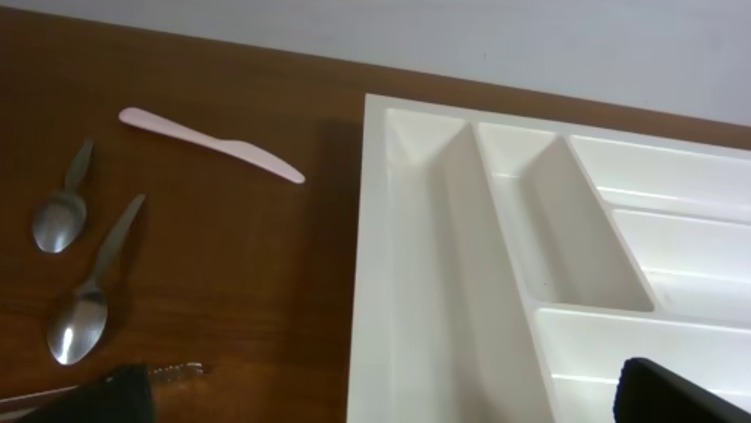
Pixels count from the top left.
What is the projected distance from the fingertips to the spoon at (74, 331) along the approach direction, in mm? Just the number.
127

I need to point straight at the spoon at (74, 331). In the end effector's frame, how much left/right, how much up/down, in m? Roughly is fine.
0.16 to the left, then 0.09 down

